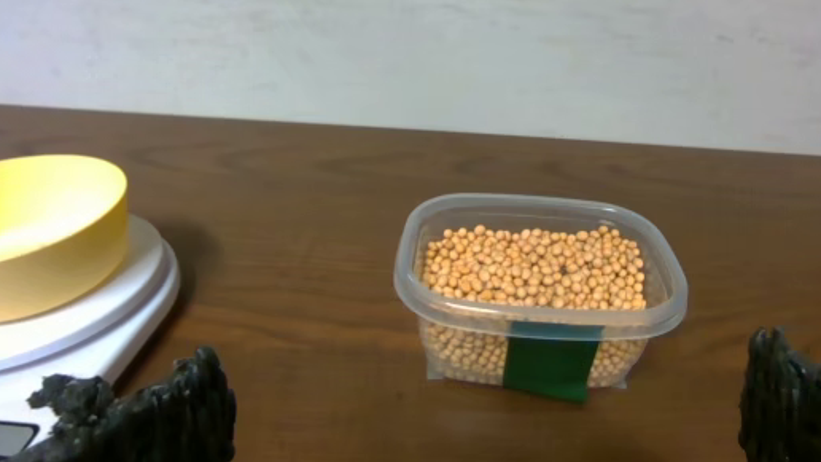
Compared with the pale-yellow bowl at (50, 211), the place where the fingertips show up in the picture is lower.
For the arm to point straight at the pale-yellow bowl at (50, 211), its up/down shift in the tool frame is 65 mm down.
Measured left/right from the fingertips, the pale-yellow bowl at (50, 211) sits 276 mm to the left.
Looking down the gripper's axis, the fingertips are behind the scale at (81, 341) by 149 mm.
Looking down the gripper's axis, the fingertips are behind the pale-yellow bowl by 227 mm.
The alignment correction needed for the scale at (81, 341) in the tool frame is 213 mm to the left and 106 mm down.
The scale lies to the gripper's left.
